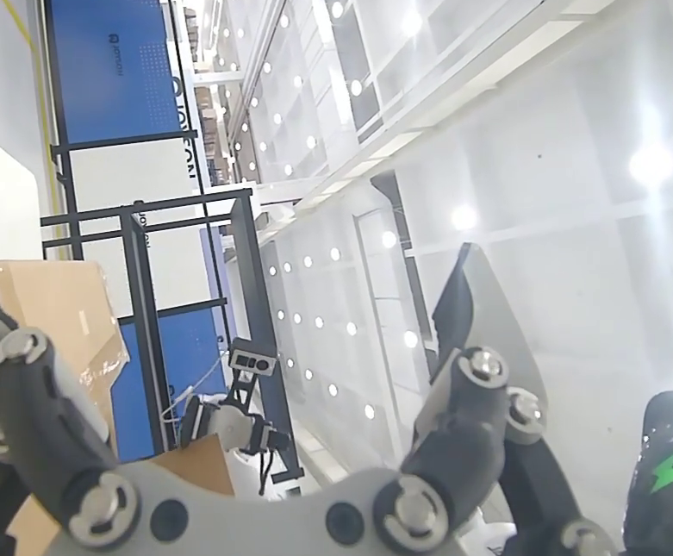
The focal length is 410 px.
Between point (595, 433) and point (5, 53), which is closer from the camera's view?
point (5, 53)

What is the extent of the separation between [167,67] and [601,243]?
4.468 meters

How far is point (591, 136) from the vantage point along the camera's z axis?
451.6 centimetres

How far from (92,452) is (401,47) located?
5.674 meters

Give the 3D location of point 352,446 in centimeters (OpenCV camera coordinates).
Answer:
(22.0, 261.4, 684.2)

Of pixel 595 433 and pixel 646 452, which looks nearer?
pixel 646 452

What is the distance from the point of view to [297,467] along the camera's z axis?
1.166 metres

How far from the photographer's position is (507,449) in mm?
89

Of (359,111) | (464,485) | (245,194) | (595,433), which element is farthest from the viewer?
(359,111)

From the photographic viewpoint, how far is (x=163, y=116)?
3.064 m

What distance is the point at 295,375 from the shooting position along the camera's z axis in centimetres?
687.5

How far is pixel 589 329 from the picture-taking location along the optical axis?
464.1 cm

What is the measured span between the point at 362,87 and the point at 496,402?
592.6 cm

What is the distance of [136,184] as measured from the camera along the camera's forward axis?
9.868 ft

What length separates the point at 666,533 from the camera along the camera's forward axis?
543 mm

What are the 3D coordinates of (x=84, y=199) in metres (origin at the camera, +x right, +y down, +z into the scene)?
(-1.931, -0.589, 2.863)

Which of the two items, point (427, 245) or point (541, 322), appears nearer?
point (541, 322)

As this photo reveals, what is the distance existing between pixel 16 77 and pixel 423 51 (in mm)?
4316

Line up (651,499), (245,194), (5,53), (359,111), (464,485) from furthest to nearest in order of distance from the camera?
1. (359,111)
2. (5,53)
3. (245,194)
4. (651,499)
5. (464,485)

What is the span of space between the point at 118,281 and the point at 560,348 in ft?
14.461

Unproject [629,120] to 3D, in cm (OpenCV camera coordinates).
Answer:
(294.5, -158.6, 442.6)

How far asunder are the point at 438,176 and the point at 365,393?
3455 mm

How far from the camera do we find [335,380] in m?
6.944
